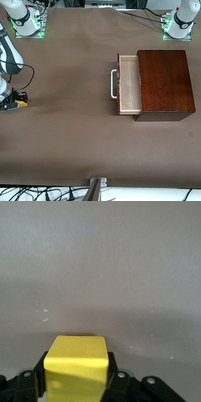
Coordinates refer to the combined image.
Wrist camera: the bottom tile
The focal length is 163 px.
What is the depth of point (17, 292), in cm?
17.8
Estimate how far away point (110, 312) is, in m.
0.178
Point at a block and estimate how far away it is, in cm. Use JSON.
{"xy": [76, 362], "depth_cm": 12.5}
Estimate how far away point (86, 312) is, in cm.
17.8
